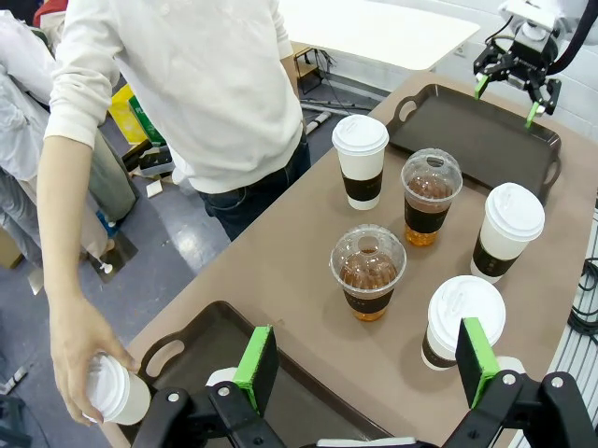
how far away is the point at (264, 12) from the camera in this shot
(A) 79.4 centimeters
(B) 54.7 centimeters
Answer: B
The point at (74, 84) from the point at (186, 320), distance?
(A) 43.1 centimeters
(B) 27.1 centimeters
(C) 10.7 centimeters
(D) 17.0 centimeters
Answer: A
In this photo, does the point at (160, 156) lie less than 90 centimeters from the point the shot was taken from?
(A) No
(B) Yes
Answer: A
